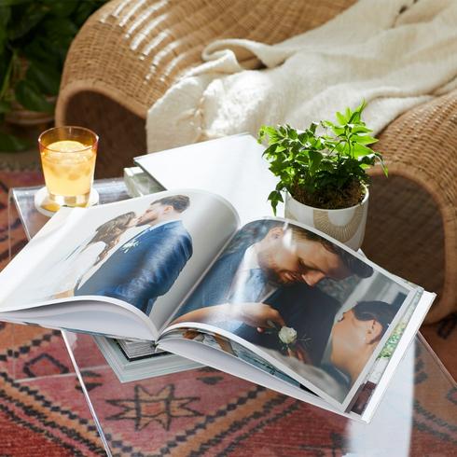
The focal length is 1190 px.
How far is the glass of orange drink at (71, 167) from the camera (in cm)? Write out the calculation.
Opposite edges: (69, 125), (69, 206)
True size ≈ 11.8 cm
Size in pixels = 206 − 125 = 81 px
Depth = focal length × true size ÷ size in pixels = 1190 × 11.8 ÷ 81 = 173.4 cm
